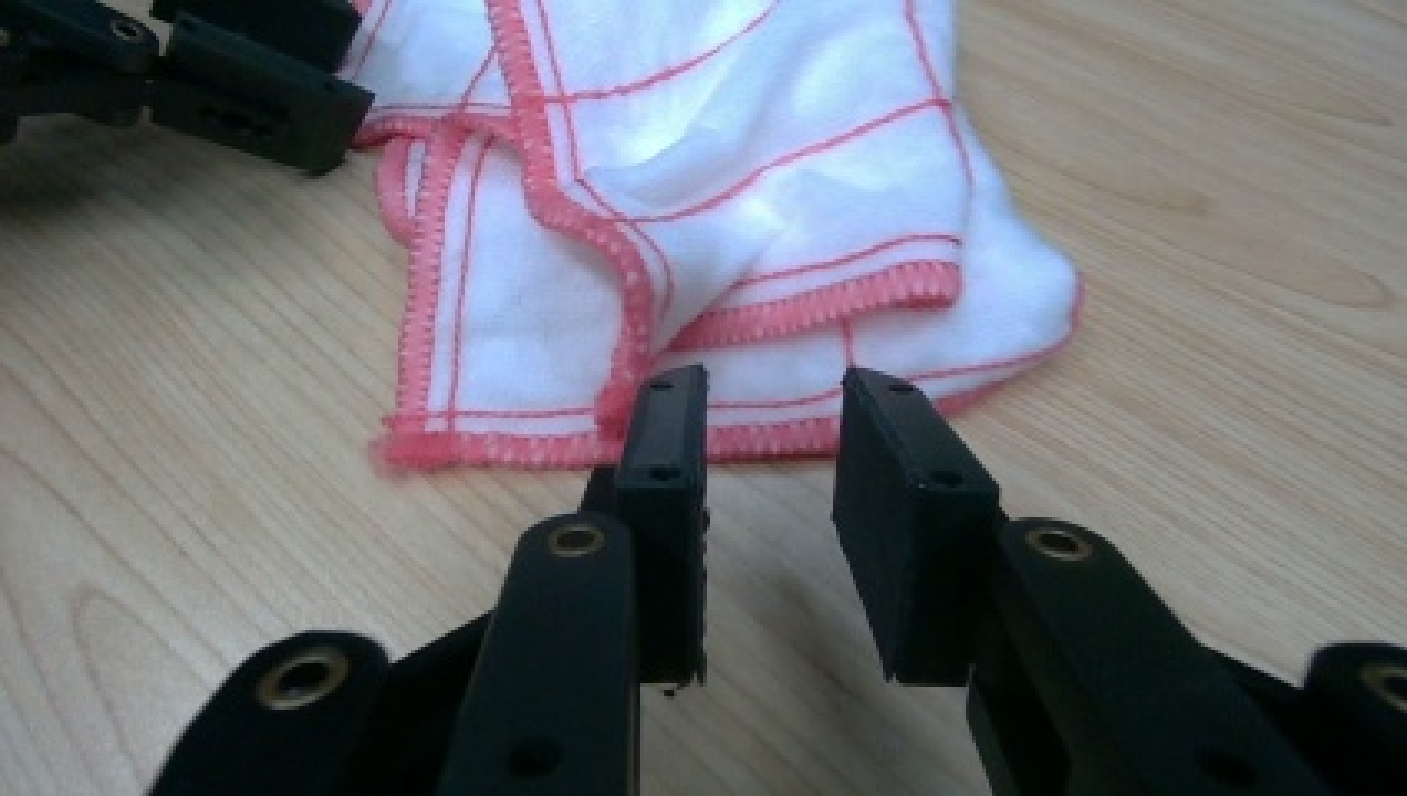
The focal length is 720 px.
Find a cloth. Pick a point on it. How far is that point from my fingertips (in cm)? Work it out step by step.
Where the fingertips would meet: pixel (758, 453), depth ≈ 11.2 cm
Cloth: pixel (691, 180), depth ≈ 14.5 cm
Ahead = object depth − fingertip depth = 14.5 − 11.2 = 3.3 cm
Right of the fingertips ≈ -1.1 cm
Down from the fingertips ≈ -5.2 cm
Straight-line distance = √(ahead² + right² + down²) = √(3.3² + (-1.1)² + (-5.2)²) = 6.3 cm
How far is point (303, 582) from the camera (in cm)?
12.8
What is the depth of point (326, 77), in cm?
16.4
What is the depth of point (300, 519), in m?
0.134
